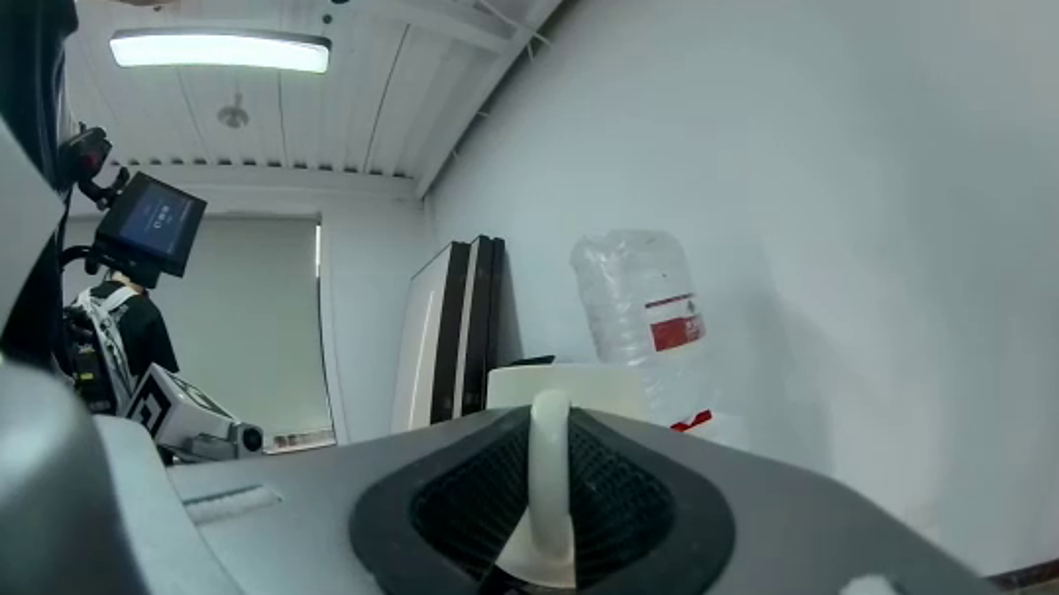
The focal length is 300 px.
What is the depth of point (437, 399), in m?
1.33
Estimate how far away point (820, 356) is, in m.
0.60
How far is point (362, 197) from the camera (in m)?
2.44
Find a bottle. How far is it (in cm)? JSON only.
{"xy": [641, 301], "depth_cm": 59.1}
